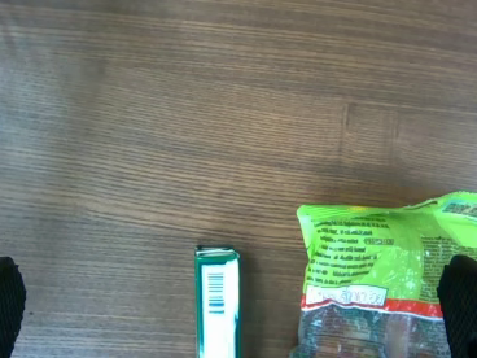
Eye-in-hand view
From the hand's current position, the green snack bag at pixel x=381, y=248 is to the right.
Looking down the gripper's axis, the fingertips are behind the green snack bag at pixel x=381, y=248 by 11.6 cm.
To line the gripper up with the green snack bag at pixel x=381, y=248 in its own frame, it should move 8.5 cm right and 9.4 cm down.
